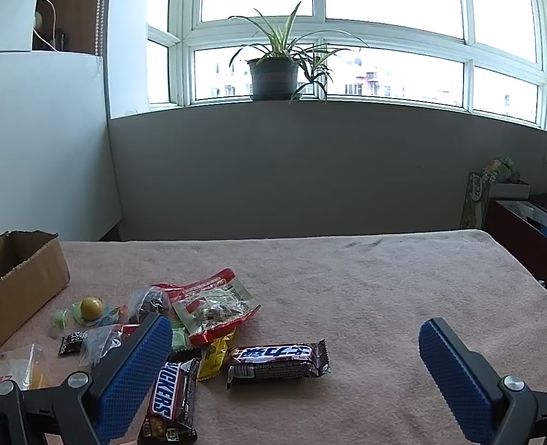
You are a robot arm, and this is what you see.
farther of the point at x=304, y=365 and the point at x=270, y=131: point at x=270, y=131
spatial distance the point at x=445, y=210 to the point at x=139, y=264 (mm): 882
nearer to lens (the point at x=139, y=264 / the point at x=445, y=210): point at x=139, y=264
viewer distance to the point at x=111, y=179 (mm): 816
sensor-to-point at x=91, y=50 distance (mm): 650
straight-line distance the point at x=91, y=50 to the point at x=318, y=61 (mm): 655
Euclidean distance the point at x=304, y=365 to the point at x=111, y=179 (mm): 842
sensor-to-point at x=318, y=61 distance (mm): 590
